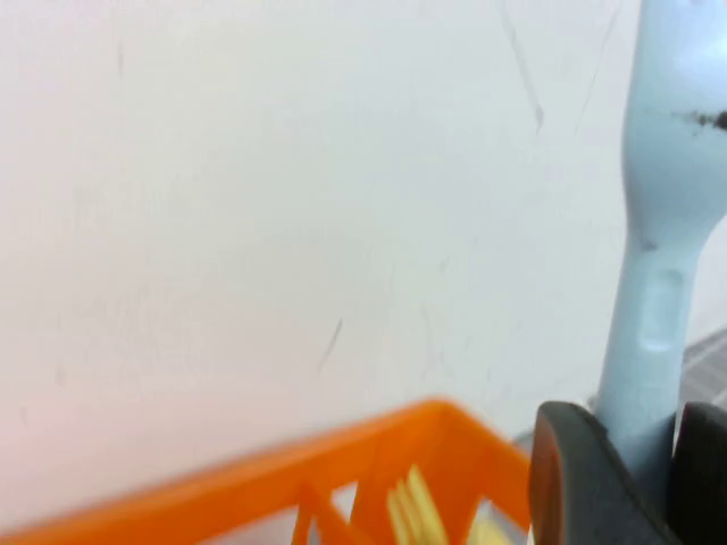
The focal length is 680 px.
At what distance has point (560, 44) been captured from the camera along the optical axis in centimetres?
32.9

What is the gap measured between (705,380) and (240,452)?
0.520 metres

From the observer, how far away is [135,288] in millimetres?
236

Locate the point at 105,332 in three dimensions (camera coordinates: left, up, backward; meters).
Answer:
(0.087, -0.017, -0.235)

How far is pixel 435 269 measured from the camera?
1.093 feet

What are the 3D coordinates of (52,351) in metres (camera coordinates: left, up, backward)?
(0.100, -0.022, -0.225)

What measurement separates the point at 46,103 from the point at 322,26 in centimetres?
9.8

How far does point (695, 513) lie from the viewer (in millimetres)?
103

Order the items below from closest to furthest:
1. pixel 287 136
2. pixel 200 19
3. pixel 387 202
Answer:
pixel 200 19 < pixel 287 136 < pixel 387 202

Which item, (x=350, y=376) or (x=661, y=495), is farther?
(x=350, y=376)

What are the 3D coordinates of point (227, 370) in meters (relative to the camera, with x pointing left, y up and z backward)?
(0.054, -0.036, -0.278)

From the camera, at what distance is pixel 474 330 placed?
37.0 centimetres

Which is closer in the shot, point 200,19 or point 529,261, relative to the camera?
point 200,19

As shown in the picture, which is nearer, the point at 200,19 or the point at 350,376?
the point at 200,19

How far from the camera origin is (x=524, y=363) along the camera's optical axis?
0.423 meters

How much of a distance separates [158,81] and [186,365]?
107 millimetres

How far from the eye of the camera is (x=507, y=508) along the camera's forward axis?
0.907 ft

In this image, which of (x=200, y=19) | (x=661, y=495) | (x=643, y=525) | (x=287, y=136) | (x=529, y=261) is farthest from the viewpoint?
(x=529, y=261)

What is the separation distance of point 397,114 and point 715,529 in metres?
0.213

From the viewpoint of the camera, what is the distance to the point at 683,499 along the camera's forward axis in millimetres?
107

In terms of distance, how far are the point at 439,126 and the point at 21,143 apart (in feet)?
0.554

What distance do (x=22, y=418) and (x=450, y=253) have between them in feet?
0.650

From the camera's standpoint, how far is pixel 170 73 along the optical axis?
0.704 feet
